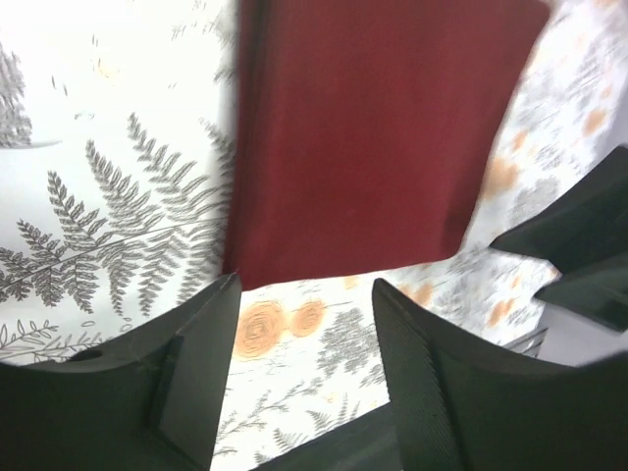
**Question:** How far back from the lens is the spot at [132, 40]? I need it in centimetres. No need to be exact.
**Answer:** 15cm, roughly.

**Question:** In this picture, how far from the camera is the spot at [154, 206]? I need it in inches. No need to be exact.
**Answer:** Approximately 7in.

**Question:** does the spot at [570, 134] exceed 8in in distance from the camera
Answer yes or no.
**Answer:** yes

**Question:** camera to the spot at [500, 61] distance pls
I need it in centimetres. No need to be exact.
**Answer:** It's about 28cm away.

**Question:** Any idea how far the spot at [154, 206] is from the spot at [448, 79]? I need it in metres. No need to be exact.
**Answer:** Estimated: 0.19m.

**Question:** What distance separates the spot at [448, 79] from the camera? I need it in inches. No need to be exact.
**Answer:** I'd say 10in.

